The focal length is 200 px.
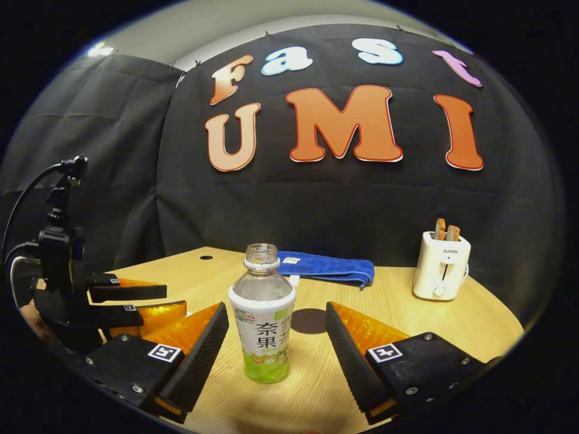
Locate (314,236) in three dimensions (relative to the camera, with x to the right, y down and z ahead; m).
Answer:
(0.079, 0.070, 0.608)

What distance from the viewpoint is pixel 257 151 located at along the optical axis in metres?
0.631

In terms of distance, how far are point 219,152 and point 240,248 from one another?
0.443 meters

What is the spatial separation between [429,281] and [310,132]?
555mm

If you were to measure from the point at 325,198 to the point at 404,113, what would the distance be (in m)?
0.391

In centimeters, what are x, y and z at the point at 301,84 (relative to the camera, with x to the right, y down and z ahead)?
(5.2, -51.8, 52.3)

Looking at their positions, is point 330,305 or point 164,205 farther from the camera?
point 164,205

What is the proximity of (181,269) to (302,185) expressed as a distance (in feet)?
1.591

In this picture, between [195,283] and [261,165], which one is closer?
[195,283]

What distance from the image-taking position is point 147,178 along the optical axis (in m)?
0.782

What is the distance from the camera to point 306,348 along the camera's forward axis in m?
0.228

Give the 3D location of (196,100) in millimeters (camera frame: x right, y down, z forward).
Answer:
(-443, -661, 713)

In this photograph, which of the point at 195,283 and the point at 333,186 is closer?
the point at 195,283

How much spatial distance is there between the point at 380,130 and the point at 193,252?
0.817 metres

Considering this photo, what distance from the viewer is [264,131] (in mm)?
606

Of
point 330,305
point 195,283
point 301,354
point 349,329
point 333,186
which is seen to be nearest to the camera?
point 349,329

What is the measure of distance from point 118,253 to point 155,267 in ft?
1.576

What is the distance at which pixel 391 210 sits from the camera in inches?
19.68

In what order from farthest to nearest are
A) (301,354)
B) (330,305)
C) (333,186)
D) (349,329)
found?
(333,186), (301,354), (330,305), (349,329)

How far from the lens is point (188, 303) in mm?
338

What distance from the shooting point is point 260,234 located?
2.262 ft

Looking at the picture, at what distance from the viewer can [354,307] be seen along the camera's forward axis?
34.1 cm

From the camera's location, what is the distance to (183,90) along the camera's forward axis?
74.8cm
